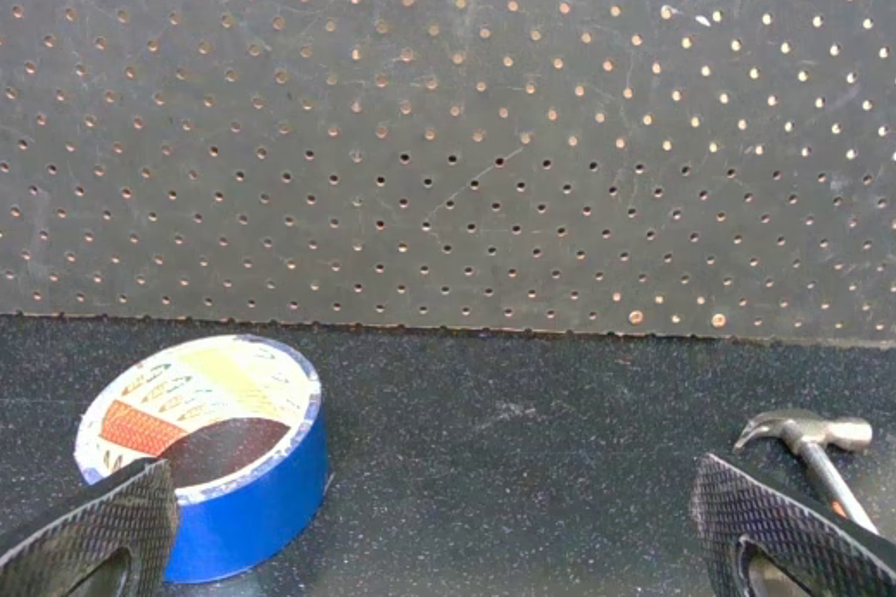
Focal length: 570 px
Tell me whether the pegboard at pixel <629, 156> is left or right of the end effector.
A) left
B) right
B)
I need to know whether the hammer at pixel <801, 427> is less than 0.1 metres from the hand's fingertips.
A) Yes
B) No
B)
gripper has to go left to reach the tape roll at pixel <209, 408>?
A) No
B) Yes
B)
I need the approach-axis distance from the fingertips to the tape roll at pixel <209, 408>.
A) 0.091 metres
B) 0.136 metres
B)
